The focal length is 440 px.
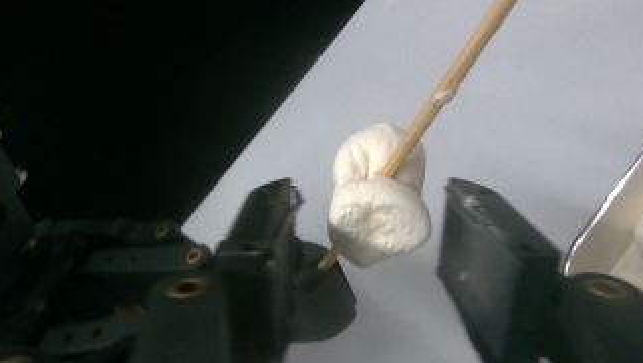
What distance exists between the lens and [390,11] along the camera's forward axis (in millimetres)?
394

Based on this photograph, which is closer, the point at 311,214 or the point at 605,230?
the point at 605,230

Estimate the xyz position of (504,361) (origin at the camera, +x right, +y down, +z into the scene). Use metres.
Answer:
(0.034, 0.033, 0.079)

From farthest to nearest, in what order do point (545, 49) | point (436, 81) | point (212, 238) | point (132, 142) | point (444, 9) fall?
point (132, 142)
point (212, 238)
point (444, 9)
point (436, 81)
point (545, 49)

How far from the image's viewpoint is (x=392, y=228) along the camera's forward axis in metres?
0.102

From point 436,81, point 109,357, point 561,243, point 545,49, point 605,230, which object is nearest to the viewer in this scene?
point 109,357

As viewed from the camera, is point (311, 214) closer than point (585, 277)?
No

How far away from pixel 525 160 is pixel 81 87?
2.777 feet

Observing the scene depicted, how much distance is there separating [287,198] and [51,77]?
0.900 metres

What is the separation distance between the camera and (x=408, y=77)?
0.317 metres

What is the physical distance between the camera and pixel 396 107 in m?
0.307

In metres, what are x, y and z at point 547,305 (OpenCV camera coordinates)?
(0.038, 0.021, 0.073)

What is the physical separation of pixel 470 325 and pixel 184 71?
2.705 ft

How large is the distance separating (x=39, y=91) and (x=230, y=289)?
0.937 m

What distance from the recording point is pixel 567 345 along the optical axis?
63 millimetres

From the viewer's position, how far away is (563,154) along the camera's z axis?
19.9 cm

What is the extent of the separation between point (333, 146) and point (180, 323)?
278 mm

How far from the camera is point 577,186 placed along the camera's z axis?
0.186 metres

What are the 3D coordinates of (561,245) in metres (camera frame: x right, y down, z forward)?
(0.098, 0.026, 0.177)

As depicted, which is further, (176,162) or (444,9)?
(176,162)

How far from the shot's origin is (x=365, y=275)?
0.240 m

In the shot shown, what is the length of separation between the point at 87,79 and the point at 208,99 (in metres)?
0.224

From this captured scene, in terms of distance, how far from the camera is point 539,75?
23.4cm
